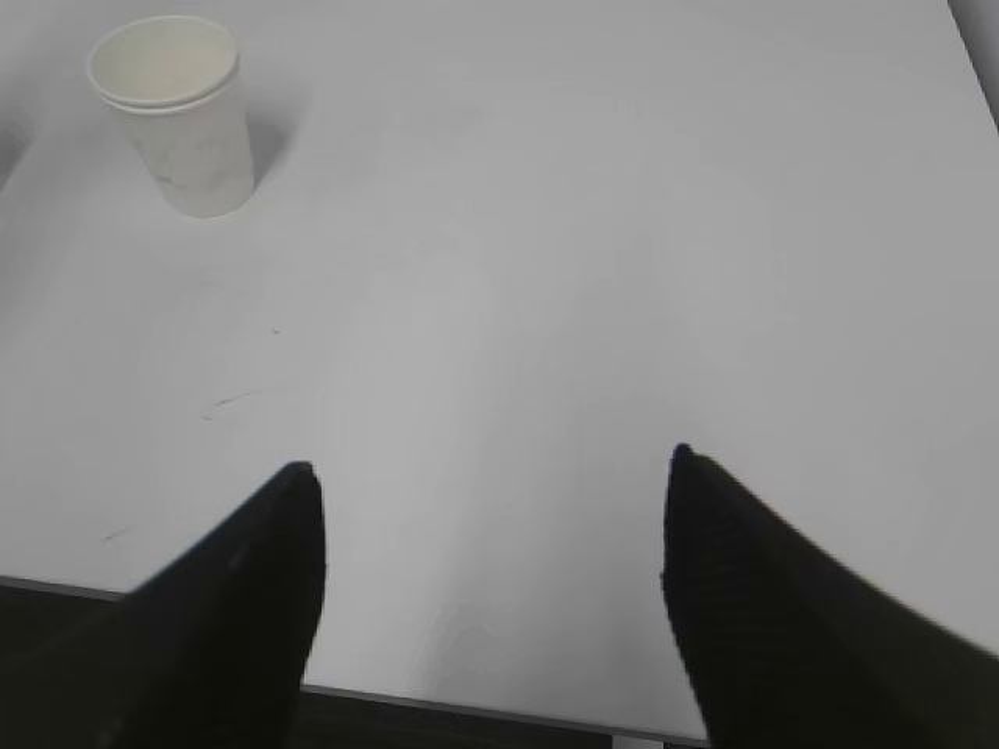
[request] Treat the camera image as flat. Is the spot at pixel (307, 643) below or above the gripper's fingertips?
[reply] below
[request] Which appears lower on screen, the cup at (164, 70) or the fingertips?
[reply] the fingertips
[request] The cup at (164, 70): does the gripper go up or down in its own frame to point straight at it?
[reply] up
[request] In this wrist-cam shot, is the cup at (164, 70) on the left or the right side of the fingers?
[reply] left
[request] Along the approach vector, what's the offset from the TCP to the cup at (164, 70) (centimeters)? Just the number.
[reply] 34.0
